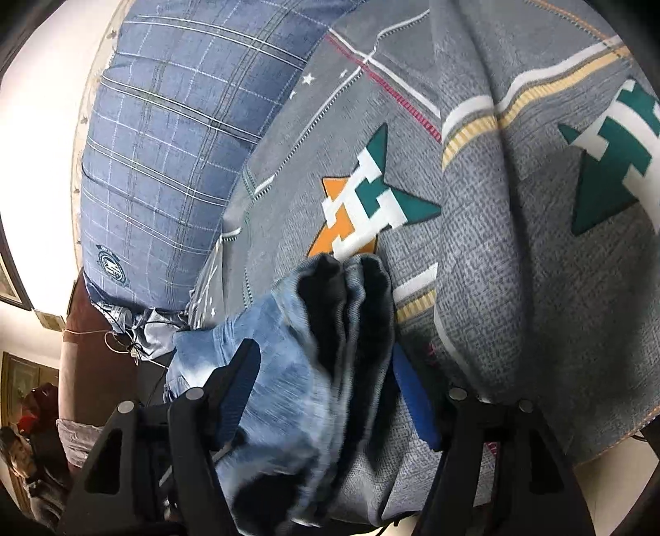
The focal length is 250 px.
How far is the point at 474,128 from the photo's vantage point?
74 mm

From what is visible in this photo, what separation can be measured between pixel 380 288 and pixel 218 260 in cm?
39.0

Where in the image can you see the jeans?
(313,371)

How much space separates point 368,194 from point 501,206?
0.283 ft

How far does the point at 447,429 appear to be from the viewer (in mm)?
60

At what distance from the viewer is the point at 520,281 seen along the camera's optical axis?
2.73 inches

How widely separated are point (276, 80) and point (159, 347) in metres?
0.78

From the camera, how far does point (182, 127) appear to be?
1.106ft

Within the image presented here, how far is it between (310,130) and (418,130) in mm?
132

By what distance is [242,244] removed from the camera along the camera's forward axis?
303 millimetres

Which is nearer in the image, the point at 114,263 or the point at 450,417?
the point at 450,417

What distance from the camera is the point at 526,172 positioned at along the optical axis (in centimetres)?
7.2

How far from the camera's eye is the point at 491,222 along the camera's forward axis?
72 millimetres

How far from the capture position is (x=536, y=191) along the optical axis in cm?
6.9

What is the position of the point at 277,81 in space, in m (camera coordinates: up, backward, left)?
(0.295, -0.295, 0.074)

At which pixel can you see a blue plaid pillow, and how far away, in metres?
(173, 148), 0.364 metres

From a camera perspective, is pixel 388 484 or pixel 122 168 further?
pixel 122 168

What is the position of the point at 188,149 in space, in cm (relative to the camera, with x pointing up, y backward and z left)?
(23.1, -36.9, 25.1)

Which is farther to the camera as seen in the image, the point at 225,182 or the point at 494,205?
the point at 225,182
